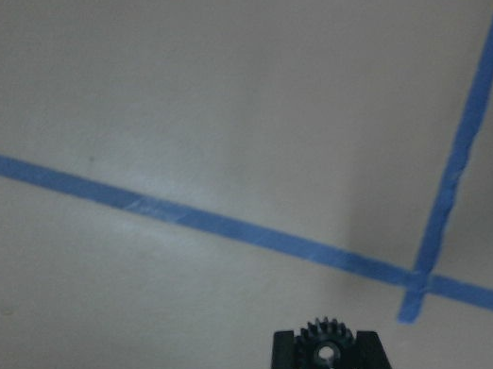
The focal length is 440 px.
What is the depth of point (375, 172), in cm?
20.1
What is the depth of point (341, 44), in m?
0.194
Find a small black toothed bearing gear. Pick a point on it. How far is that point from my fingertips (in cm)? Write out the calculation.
Where the fingertips would meet: pixel (325, 359), depth ≈ 16.0 cm
Small black toothed bearing gear: pixel (323, 359), depth ≈ 14.6 cm
Forward = object depth − fingertip depth = 14.6 − 16.0 = -1.4 cm
Right of the fingertips ≈ -0.2 cm
Down from the fingertips ≈ -0.5 cm
Distance = √(forward² + right² + down²) = √((-1.4)² + (-0.2)² + (-0.5)²) = 1.5 cm
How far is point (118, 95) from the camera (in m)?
0.202
